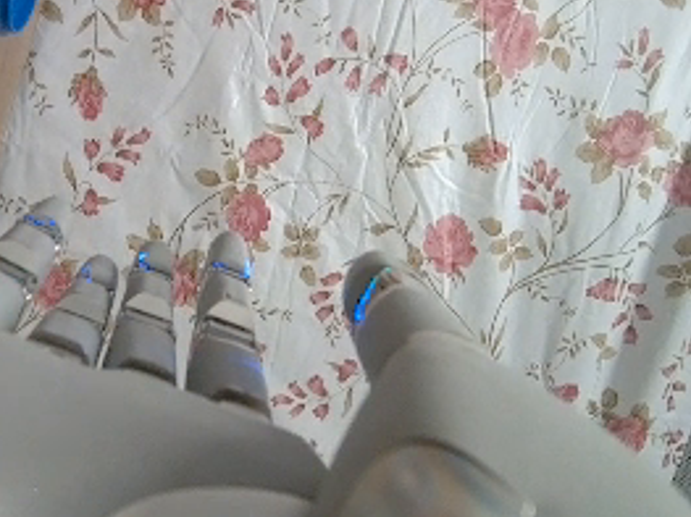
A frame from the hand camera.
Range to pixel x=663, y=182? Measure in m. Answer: 0.770 m
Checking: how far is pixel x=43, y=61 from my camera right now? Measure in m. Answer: 0.506 m
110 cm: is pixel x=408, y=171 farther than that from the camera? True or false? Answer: False
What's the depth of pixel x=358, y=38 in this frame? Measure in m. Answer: 0.622 m
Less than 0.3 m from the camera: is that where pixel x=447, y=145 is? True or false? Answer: False
